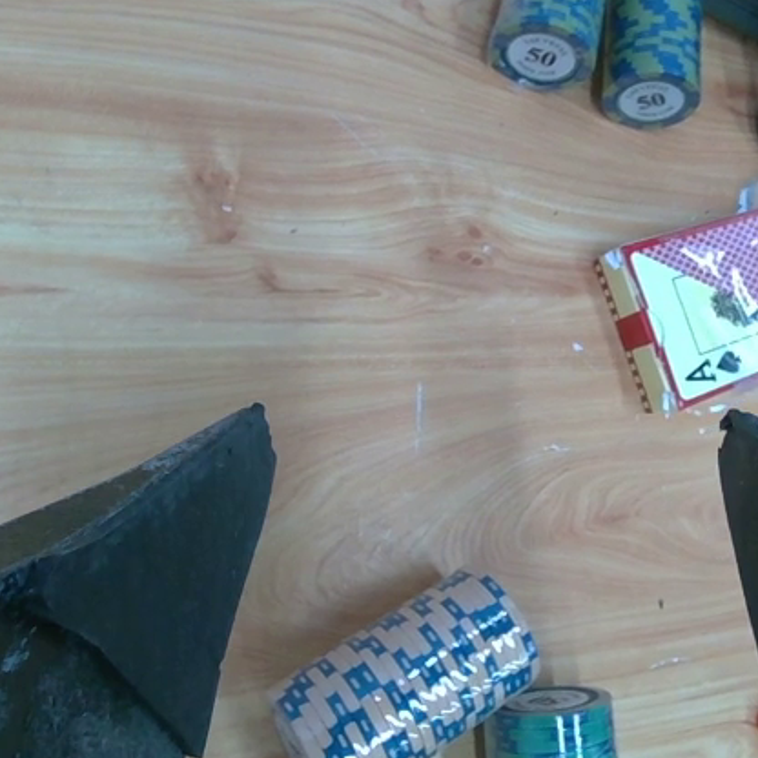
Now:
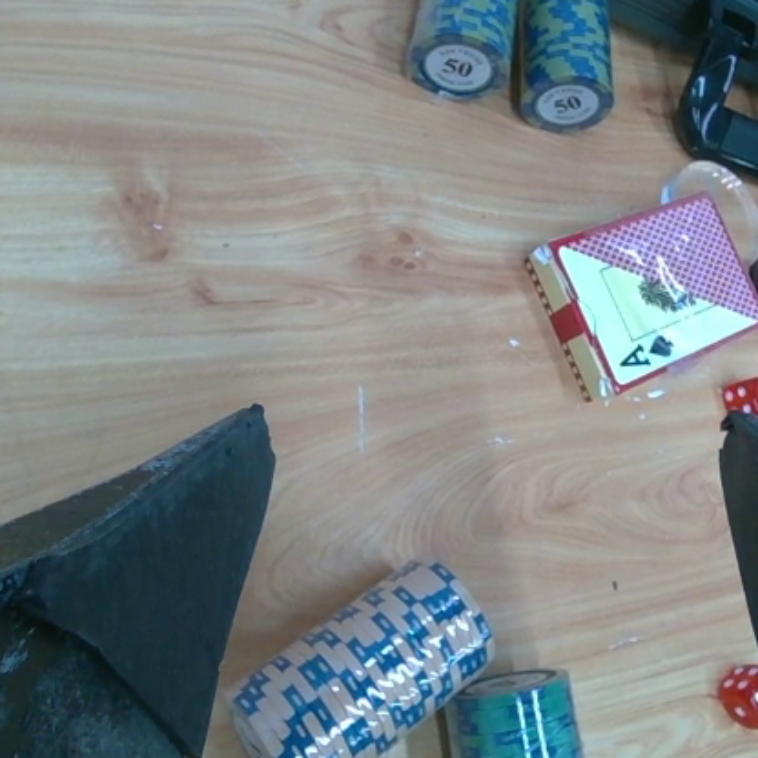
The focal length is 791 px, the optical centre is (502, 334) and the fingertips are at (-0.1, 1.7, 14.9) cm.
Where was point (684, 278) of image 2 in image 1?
out of view
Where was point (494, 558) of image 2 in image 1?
[542, 568]
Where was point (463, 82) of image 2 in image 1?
[545, 72]
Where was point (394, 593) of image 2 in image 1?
[442, 604]
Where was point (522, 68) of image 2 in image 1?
[606, 60]
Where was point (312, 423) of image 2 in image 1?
[369, 420]
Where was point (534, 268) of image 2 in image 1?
[604, 271]
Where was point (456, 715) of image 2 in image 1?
[495, 730]
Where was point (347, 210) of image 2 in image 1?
[416, 200]
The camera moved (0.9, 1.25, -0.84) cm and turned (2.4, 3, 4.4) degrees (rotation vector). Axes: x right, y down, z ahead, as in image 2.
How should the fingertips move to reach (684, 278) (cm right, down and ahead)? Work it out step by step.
Match in image 1: out of view, so can't triangulate
Estimated depth ≈ 33.0 cm
Right of the camera = (x - centre x) × depth / focal length = (684 - 502) × 33.0 / 791 = 7.6 cm
Down from the camera = (y - centre y) × depth / focal length = (278 - 334) × 33.0 / 791 = -2.3 cm
From the fingertips = (right, down, depth) - fingertips = (7.6, -2.3, 33.0) - (-0.1, 1.7, 14.9) = (7.7, -4.0, 18.1) cm
Is that point where the fingertips would close? no
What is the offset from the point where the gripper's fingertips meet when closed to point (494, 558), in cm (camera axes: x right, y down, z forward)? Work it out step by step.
Match in image 1: (542, 568)
Lens distortion: small
With the camera's turn undone = (542, 568) rotated by (-2.4, -3, -4.4) degrees = (520, 602)
Parallax in y = 602 - 558 = 44 px
Pixels from centre = 602 - 334 = 268 px
Depth = (focal length × move down - pixels from centre × move ahead) / parallax = (791 × 1.25 - 268 × (-0.84)) / 44 = (988.75 - (-225.12)) / 44 = 1213.87 / 44 = 27.6 cm
Right of the camera = (x - centre x) × depth / focal length = (494 - 502) × 27.6 / 791 = -0.3 cm
Down from the camera = (y - centre y) × depth / focal length = (558 - 334) × 27.6 / 791 = 7.8 cm
From the fingertips = (right, down, depth) - fingertips = (-0.3, 7.8, 27.6) - (-0.1, 1.7, 14.9) = (-0.2, 6.1, 12.7) cm
Is that point where the fingertips would close? no
